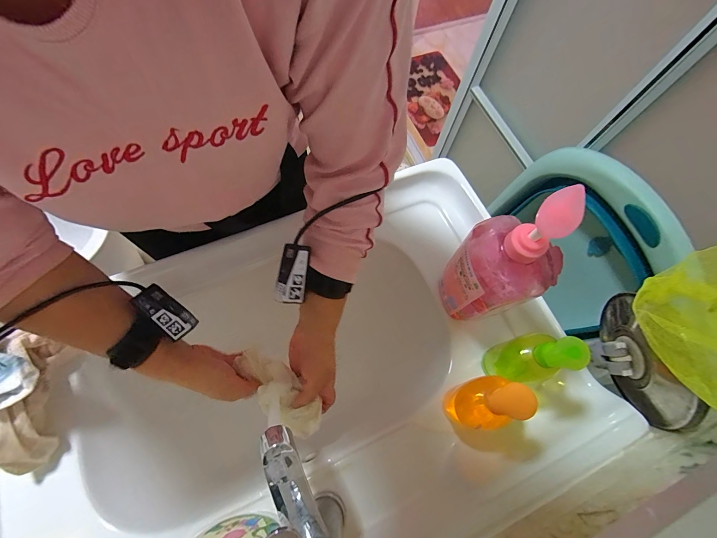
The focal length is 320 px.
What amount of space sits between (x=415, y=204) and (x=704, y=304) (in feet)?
1.265

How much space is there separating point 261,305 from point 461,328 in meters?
0.380

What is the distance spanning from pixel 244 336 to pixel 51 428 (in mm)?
281

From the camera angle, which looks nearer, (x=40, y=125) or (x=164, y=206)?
(x=40, y=125)

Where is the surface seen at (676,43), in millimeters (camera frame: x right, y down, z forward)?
(494, -350, 490)

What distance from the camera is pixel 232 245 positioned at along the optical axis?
0.635m

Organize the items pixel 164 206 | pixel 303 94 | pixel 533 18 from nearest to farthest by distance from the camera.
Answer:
pixel 303 94 → pixel 164 206 → pixel 533 18

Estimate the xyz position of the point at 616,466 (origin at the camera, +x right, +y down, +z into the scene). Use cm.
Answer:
(28.7, 21.9, 35.1)

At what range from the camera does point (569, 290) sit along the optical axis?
0.842 metres

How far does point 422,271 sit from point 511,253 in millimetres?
221

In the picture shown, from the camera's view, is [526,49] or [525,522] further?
[526,49]

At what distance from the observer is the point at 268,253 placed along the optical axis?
2.114 feet

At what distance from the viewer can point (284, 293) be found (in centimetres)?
36.6

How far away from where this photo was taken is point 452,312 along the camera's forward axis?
47.1 cm

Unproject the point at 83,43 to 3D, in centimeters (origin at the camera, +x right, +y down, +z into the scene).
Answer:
(-15.3, -12.6, 17.6)

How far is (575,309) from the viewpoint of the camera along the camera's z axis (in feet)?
2.749

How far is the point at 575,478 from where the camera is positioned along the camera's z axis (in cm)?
34.9

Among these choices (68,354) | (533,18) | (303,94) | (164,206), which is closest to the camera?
(303,94)

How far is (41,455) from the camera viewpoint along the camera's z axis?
0.387 meters

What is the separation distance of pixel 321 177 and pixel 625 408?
47.4cm

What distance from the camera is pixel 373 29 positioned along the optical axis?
0.739 ft

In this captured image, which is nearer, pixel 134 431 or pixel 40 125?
pixel 40 125

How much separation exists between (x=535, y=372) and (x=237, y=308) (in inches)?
20.44
